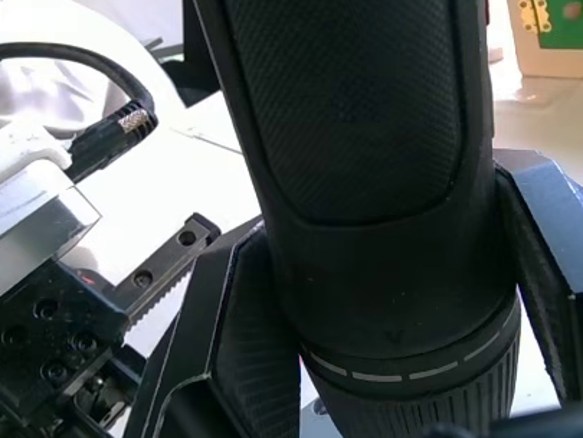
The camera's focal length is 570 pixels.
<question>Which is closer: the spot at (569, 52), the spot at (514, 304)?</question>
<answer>The spot at (514, 304).</answer>
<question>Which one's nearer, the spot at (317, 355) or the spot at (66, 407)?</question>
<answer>The spot at (317, 355).</answer>
